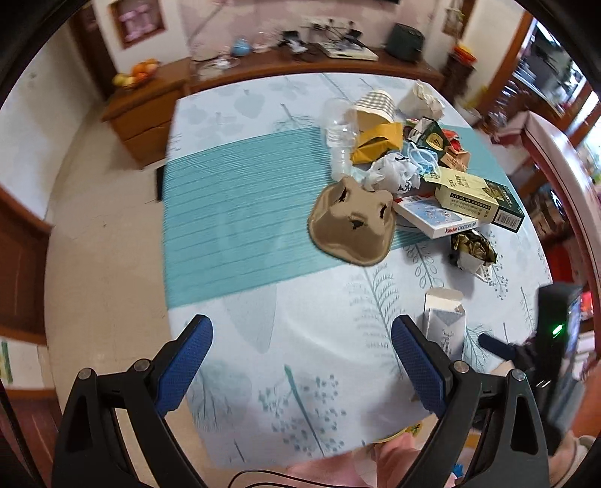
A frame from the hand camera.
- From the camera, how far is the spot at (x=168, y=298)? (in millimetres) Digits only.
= 246
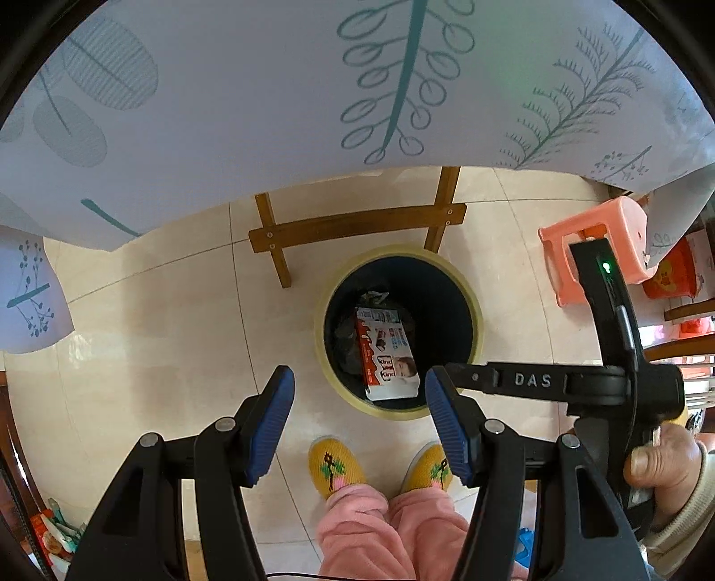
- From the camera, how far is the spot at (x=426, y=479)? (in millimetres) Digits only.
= 503
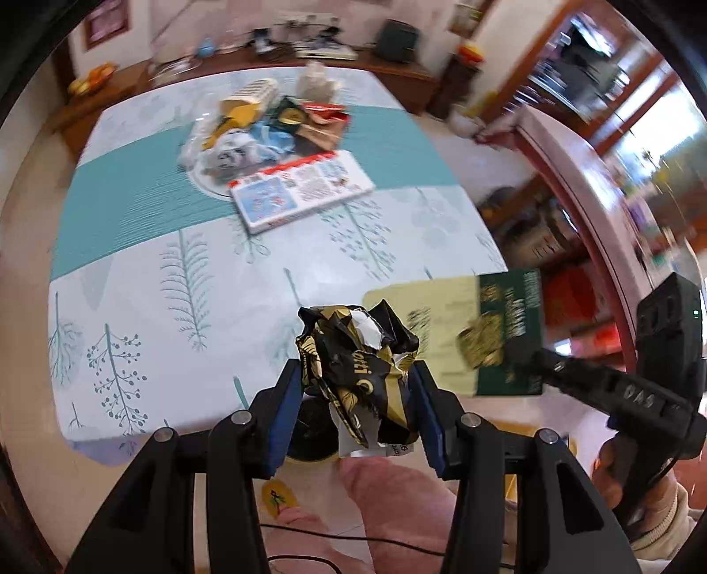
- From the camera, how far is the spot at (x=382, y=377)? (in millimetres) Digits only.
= 107
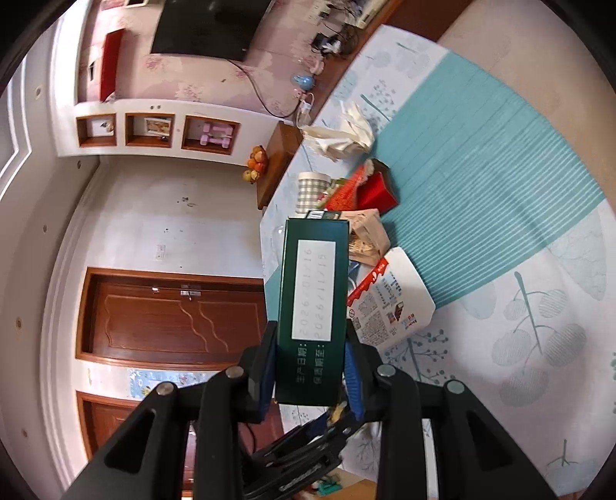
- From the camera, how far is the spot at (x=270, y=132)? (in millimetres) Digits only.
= 1447
